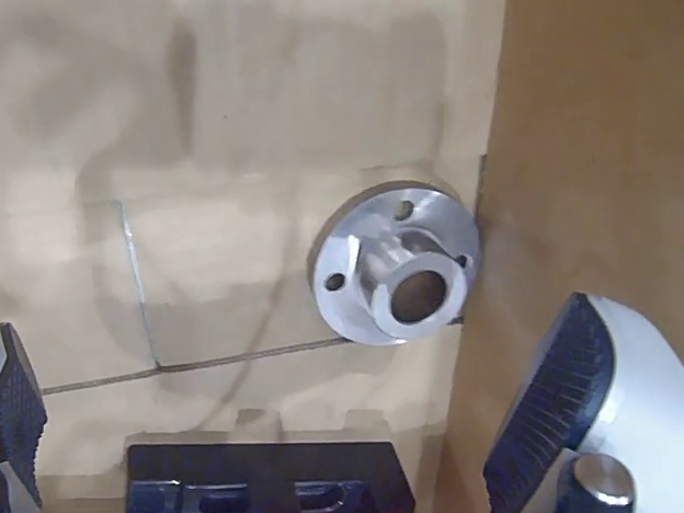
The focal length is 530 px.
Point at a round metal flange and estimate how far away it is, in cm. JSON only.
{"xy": [395, 266], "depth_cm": 16.1}
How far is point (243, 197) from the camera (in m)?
0.159
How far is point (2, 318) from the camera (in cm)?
16.0
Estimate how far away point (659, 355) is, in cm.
7.8
